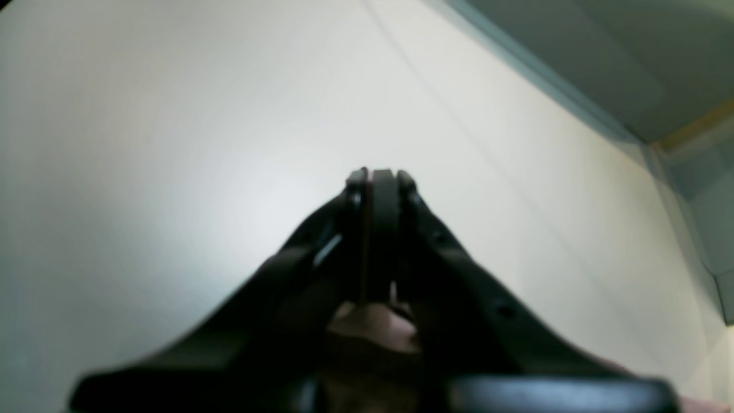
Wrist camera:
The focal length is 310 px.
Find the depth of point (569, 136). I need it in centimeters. Roughly 51.5 centimeters from the viewpoint.
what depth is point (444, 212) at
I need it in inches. Depth: 11.3 inches.
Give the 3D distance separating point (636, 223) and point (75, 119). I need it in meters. 0.666 meters
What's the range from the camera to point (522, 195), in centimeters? Maybe 36.1 centimeters.
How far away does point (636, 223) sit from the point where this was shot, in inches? Its depth is about 19.1 inches.
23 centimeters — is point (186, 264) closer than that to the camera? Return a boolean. True
